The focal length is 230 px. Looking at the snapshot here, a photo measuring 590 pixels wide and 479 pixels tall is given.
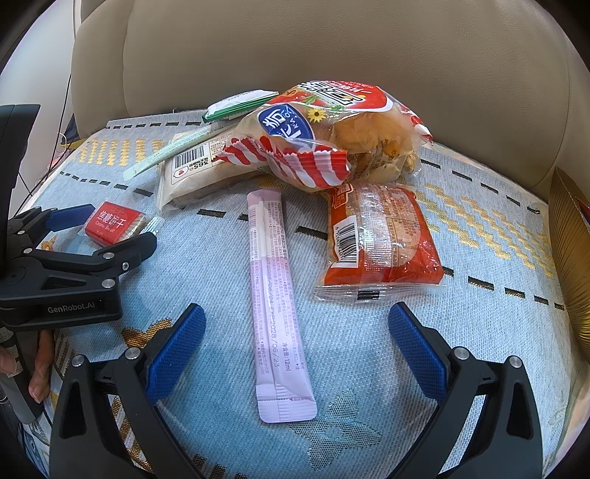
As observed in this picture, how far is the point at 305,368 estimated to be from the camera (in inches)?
3.40

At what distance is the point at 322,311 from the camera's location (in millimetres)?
104

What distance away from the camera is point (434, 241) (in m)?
0.13

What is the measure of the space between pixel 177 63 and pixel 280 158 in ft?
0.84

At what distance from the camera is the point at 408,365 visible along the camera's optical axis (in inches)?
3.41

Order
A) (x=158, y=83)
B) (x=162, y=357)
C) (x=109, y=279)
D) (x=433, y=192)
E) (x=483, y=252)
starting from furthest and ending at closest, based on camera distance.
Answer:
(x=158, y=83) → (x=433, y=192) → (x=483, y=252) → (x=109, y=279) → (x=162, y=357)

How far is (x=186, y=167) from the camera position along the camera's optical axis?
0.477 feet

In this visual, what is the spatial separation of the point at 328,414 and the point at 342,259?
0.230 ft

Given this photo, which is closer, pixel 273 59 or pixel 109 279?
pixel 109 279

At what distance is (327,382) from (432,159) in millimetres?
214

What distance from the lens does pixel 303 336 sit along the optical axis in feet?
0.32

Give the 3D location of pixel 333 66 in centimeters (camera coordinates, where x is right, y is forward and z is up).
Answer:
(3.7, 17.2, 17.2)

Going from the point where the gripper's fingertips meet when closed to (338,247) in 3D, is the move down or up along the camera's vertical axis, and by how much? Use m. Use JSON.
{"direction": "up", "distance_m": 0.034}

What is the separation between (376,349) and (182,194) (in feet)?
0.50

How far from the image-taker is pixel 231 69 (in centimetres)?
19.8

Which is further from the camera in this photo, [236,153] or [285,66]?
[285,66]

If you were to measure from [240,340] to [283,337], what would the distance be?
0.067ft

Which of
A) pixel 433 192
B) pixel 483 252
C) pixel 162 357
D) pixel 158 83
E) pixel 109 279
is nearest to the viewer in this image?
pixel 162 357

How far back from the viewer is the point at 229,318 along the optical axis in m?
0.10

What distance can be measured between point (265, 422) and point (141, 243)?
0.12m

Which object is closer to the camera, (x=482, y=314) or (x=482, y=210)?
(x=482, y=314)

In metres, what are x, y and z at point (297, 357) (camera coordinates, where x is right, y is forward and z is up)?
(0.001, 0.089, -0.049)

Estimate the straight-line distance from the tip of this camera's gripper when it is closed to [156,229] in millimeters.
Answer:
104

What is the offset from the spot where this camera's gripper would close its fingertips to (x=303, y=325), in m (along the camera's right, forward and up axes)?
(0.003, -0.029, -0.002)

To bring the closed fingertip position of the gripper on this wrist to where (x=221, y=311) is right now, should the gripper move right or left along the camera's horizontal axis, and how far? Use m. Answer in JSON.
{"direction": "left", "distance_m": 0.037}

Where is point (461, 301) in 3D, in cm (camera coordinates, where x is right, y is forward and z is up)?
(9.8, 10.4, -3.5)

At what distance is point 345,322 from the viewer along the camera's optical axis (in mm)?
101
